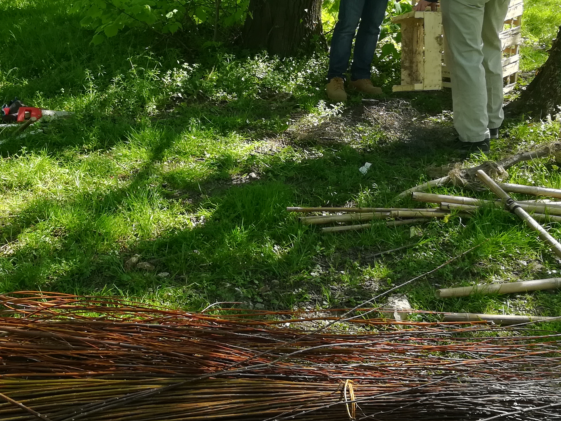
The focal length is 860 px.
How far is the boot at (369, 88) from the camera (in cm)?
623.1
